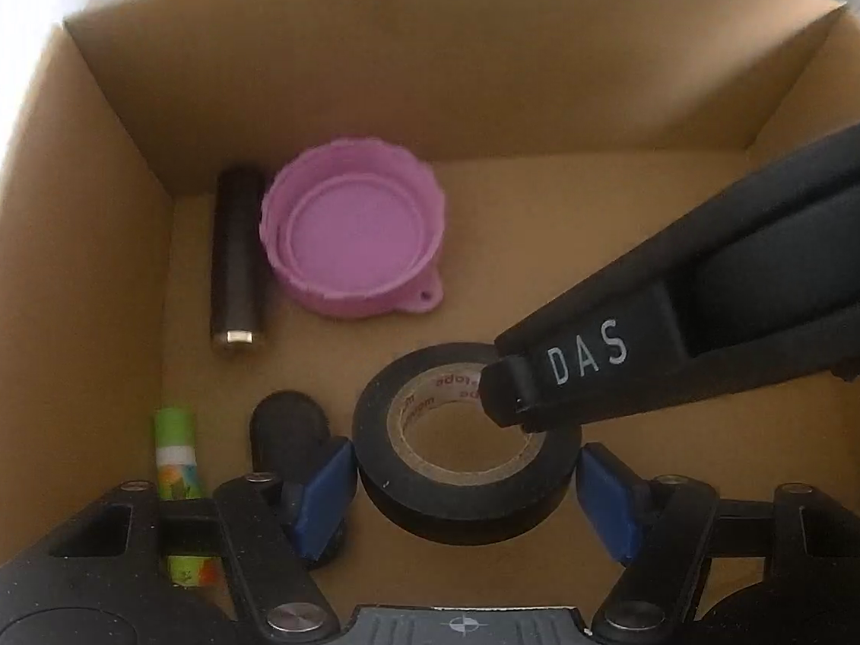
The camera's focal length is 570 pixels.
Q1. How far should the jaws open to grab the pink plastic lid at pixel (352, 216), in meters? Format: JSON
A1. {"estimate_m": 0.072}

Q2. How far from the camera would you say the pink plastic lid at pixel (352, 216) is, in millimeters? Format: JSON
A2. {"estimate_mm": 227}

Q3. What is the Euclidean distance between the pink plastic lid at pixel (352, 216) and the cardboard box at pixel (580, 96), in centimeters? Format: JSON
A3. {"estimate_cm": 11.1}

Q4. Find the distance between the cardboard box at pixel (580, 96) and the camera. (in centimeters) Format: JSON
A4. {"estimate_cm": 23.2}

